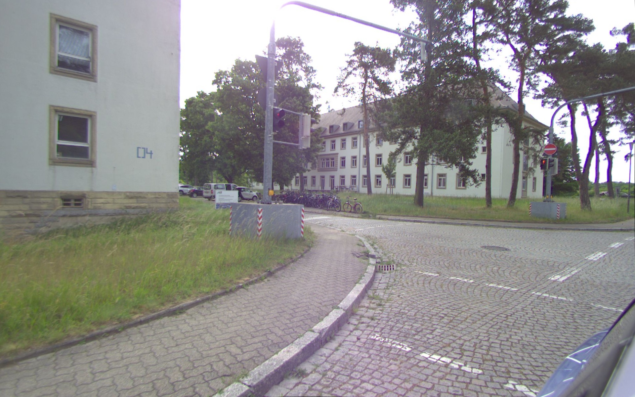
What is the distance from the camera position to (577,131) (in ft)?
76.1

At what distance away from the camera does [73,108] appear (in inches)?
522

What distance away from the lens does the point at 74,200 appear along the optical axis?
1544 centimetres

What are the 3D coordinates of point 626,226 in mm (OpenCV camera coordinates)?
(15723, 1513, 16462)

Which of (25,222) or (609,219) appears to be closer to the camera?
(25,222)

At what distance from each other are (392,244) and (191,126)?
50.9 m

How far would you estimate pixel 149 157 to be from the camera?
15.2 meters

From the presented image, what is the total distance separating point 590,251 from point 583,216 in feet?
42.9

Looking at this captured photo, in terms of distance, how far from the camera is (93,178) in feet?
45.3

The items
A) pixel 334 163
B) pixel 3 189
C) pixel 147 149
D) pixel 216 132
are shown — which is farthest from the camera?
pixel 334 163

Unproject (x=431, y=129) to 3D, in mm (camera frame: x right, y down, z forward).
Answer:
(7085, -3769, 19625)

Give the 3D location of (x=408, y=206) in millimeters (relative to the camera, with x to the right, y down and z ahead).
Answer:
(6223, 717, 21416)

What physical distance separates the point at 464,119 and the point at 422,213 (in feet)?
22.4

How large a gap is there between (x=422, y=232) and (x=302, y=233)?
4938 mm

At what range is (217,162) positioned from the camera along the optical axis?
47.7 metres

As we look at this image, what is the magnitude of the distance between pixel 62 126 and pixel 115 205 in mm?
4973

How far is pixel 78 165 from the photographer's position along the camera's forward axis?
13479 millimetres

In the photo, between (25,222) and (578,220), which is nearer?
(25,222)

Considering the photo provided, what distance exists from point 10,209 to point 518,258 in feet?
54.6

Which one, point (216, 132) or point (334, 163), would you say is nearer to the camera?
point (216, 132)

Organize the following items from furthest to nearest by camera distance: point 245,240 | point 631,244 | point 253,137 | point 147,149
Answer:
point 253,137
point 147,149
point 631,244
point 245,240

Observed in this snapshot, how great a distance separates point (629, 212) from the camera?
75.5ft

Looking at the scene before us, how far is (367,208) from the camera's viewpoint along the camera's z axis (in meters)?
22.4
